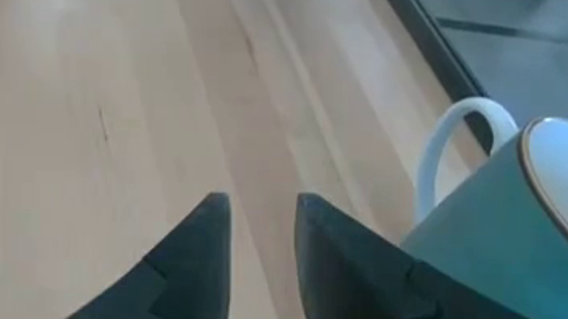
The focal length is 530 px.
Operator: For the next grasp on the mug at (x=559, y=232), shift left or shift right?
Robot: right
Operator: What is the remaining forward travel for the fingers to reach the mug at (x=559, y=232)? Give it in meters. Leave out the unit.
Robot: 0.094
